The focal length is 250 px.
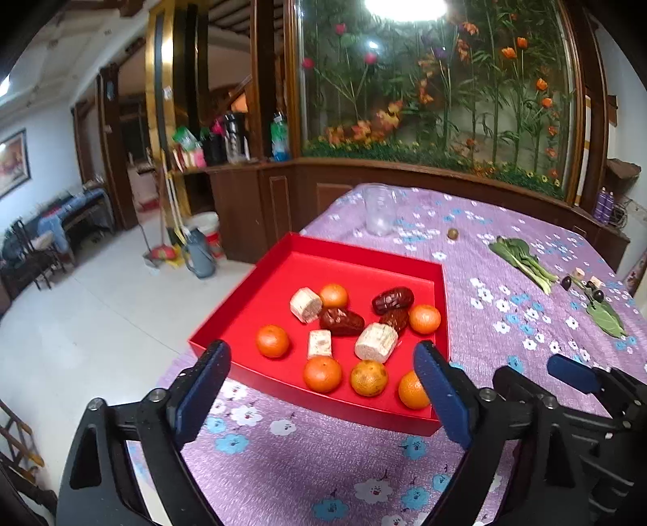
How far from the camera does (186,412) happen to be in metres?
0.06

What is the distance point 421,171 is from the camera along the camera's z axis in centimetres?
119.9

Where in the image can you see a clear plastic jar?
[379, 215]

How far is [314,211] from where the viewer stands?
5.220 ft

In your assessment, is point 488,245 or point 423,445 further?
point 488,245

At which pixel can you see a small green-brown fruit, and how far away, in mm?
(452, 234), 456 mm

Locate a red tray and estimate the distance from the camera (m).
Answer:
(283,263), 0.369 m

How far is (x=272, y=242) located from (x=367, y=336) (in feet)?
5.02

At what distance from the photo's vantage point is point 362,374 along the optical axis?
0.631 ft

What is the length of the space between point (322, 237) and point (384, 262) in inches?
5.82

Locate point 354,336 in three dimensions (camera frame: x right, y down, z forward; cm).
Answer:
(3.4, 6.9, 25.9)

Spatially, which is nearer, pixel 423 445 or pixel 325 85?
pixel 423 445

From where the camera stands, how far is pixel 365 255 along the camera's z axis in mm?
358

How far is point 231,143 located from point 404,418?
1.89 meters

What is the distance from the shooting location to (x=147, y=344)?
117.3cm

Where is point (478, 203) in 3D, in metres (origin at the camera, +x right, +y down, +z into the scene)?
(0.484, -0.215, 0.641)

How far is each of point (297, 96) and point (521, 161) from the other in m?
1.41

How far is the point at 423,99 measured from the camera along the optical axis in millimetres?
1034

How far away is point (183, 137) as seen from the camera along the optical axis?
1.44 metres

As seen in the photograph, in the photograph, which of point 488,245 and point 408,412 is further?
point 488,245
